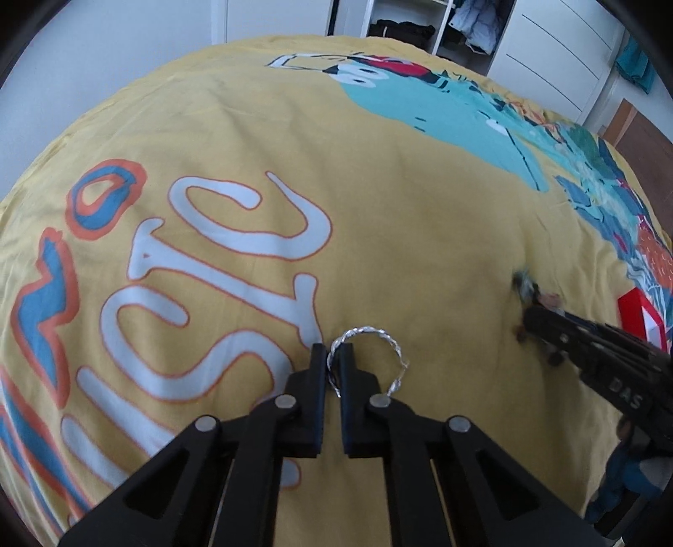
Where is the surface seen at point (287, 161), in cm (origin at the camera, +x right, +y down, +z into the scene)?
(-3.2, -8.6, 16.7)

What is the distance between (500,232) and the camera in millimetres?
170

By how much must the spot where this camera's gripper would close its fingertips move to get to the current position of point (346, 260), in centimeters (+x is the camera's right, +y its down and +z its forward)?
(0.7, -4.7, 0.8)

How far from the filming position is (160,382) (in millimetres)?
87

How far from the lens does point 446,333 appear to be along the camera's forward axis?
0.13 m

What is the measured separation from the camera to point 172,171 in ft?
0.48

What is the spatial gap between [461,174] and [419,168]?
0.148 feet

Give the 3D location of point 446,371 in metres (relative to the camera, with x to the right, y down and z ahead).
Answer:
(0.058, 0.045, 0.119)

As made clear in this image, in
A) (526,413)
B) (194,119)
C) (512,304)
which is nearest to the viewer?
(526,413)

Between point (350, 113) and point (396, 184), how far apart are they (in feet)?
0.38

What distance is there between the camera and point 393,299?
0.13 meters

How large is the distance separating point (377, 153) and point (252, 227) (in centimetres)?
12.5

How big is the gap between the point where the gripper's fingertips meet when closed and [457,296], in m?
0.08

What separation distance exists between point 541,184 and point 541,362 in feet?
0.84

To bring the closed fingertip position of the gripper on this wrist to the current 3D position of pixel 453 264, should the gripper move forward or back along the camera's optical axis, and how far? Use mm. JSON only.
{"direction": "forward", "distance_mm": 19}

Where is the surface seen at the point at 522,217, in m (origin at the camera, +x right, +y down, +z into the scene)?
(0.175, -0.061, 0.186)

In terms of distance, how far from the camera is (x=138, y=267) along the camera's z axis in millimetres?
110

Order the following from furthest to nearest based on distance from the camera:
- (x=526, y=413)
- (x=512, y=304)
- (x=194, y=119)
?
(x=194, y=119) > (x=512, y=304) > (x=526, y=413)

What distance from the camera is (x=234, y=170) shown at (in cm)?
15.4

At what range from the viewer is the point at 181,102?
20.9 cm

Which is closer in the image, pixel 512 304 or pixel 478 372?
pixel 478 372

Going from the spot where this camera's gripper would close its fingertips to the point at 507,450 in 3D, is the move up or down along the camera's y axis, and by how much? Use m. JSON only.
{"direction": "down", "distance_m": 0.059}

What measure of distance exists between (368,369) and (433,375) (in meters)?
0.03

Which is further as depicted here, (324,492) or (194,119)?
(194,119)

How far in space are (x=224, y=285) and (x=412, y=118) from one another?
0.27m

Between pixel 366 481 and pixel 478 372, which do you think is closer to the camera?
pixel 366 481

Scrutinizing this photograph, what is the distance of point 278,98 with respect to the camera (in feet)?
0.73
